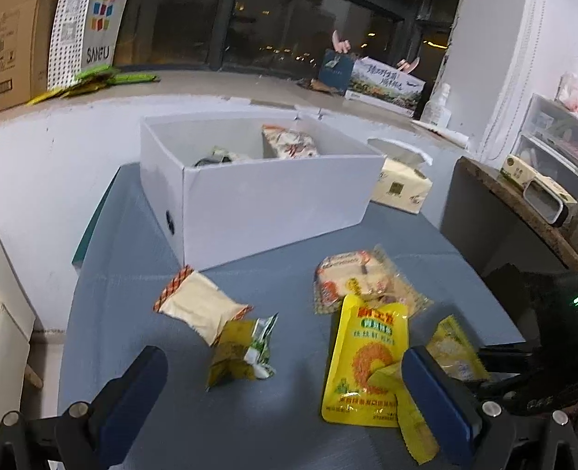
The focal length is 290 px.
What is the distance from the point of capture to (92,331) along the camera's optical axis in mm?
197

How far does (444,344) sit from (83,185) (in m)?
0.620

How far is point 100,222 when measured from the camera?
317mm

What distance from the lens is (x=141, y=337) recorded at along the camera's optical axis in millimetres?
209

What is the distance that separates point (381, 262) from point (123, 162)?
47.0cm

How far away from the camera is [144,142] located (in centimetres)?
31.5

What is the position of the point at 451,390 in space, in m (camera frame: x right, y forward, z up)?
(0.053, 0.071, -0.049)

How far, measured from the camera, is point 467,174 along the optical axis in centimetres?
74.4

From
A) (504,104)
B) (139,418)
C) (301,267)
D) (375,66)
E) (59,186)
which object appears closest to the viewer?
(139,418)

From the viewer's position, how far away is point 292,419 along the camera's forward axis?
0.183m

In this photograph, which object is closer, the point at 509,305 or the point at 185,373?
the point at 185,373

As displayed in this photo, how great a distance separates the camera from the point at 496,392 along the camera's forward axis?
0.144m

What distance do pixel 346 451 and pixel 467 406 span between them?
0.153 m

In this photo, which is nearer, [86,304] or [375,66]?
[86,304]

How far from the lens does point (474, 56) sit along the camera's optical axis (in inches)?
25.20

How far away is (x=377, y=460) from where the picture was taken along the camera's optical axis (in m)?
0.162

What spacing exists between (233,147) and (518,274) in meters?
1.320

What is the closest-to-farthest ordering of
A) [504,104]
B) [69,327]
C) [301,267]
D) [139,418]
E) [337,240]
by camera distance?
[139,418] → [69,327] → [301,267] → [337,240] → [504,104]

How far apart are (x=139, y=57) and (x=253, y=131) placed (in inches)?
27.90

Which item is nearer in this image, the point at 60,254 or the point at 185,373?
the point at 185,373

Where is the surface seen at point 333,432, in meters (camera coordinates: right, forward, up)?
(0.035, 0.179, -0.150)

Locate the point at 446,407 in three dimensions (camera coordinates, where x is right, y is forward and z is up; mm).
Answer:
(50, 67, -52)

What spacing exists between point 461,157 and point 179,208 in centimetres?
76.6
